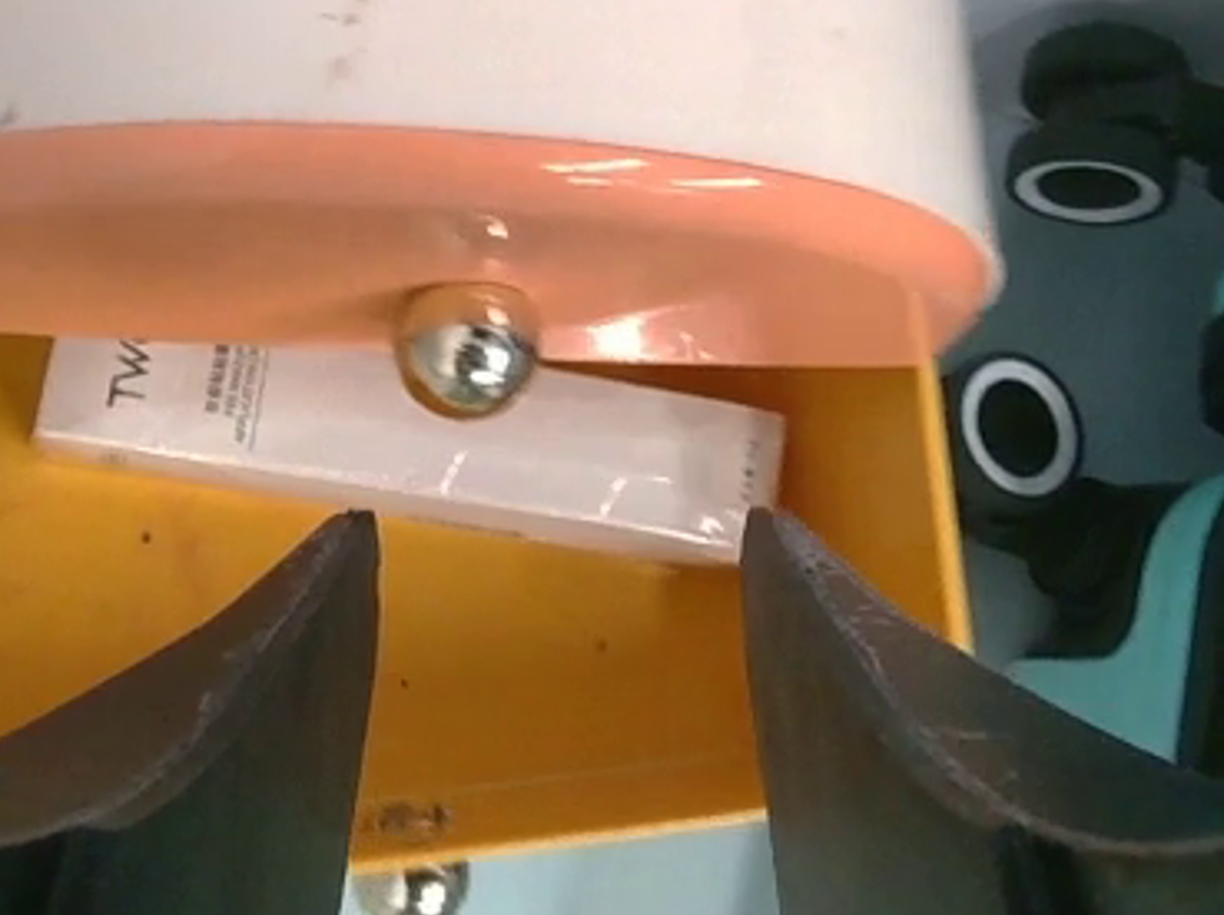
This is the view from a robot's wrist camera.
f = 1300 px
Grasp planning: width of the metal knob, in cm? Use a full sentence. The metal knob is approximately 2.2 centimeters in width.
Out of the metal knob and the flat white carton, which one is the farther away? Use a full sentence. Of the metal knob and the flat white carton, the more remote from the camera is the flat white carton.
